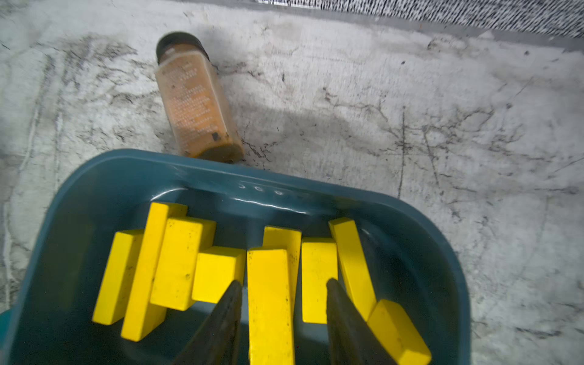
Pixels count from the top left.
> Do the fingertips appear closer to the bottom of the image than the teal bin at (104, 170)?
yes
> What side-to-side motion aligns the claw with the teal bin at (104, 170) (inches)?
4.7 inches to the left
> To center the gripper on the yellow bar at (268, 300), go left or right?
left
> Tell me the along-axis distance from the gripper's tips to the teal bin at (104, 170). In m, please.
about 0.058 meters
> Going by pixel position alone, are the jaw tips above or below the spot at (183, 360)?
above
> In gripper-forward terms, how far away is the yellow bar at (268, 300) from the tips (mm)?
about 22 millimeters
